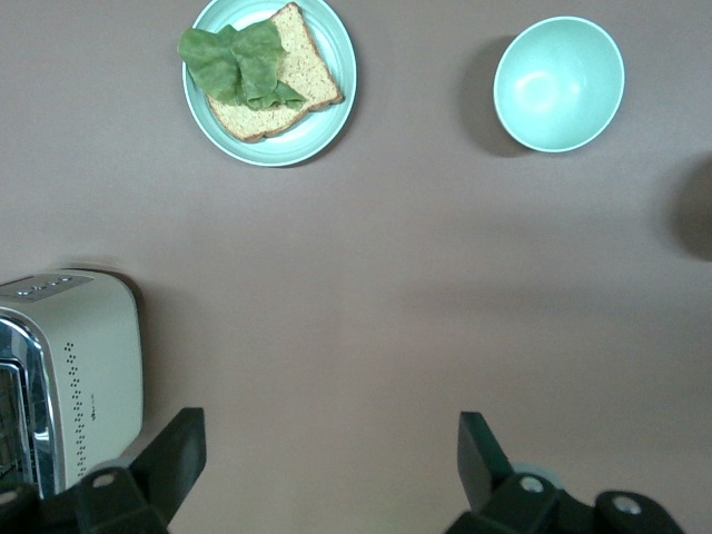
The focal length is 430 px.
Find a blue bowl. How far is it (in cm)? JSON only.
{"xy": [560, 78], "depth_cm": 49.2}
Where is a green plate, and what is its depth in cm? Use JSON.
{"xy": [305, 139], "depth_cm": 51.4}
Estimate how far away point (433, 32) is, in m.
0.494
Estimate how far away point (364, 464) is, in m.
0.611
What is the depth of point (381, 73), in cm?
50.5
